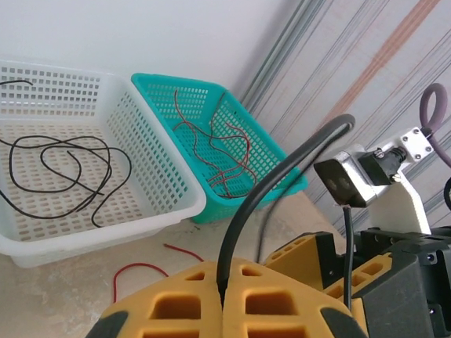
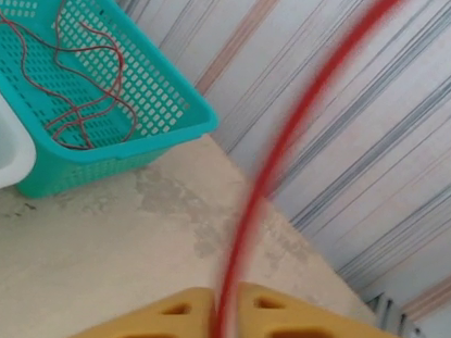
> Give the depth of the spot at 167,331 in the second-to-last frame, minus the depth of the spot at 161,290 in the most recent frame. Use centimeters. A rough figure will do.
-38 centimeters
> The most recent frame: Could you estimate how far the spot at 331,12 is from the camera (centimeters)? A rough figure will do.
65 centimeters
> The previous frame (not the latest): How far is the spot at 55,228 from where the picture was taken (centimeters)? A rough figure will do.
40 centimeters
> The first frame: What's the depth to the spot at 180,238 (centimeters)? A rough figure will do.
50 centimeters
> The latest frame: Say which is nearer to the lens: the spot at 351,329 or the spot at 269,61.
the spot at 351,329
